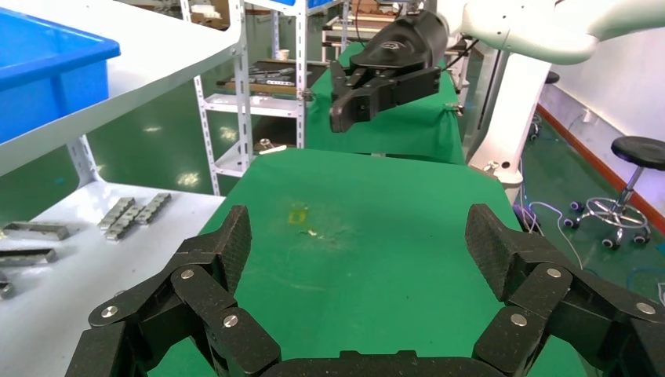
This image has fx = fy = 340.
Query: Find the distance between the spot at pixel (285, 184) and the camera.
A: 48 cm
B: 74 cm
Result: B: 74 cm
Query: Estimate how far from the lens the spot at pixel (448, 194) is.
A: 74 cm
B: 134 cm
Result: A: 74 cm
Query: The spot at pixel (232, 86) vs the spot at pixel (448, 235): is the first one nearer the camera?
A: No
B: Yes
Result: A: No
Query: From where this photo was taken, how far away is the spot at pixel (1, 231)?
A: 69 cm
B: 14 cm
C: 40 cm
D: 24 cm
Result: A: 69 cm
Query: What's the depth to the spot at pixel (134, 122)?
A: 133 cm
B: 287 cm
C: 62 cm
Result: B: 287 cm
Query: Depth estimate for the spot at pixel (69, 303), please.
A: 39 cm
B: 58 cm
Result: B: 58 cm
